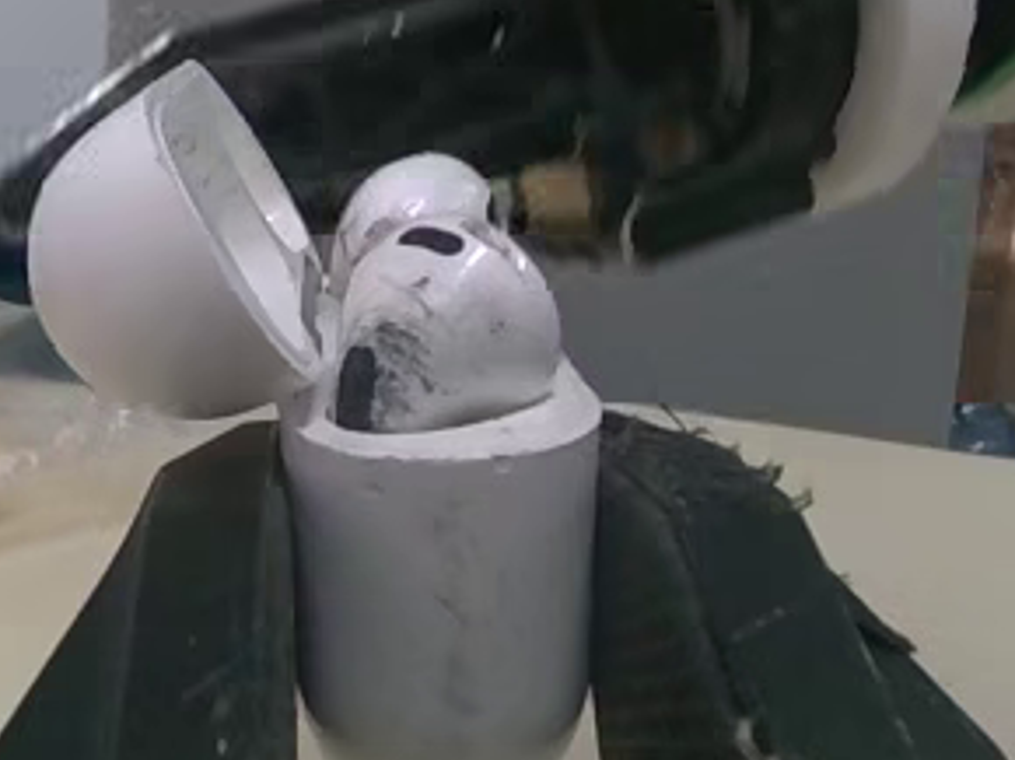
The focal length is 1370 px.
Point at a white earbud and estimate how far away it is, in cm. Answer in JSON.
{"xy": [435, 306], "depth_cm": 8.4}
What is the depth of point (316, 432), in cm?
8.5
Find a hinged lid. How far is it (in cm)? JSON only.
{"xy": [166, 239], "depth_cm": 8.6}
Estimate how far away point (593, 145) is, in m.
0.171
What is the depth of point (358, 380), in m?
0.085
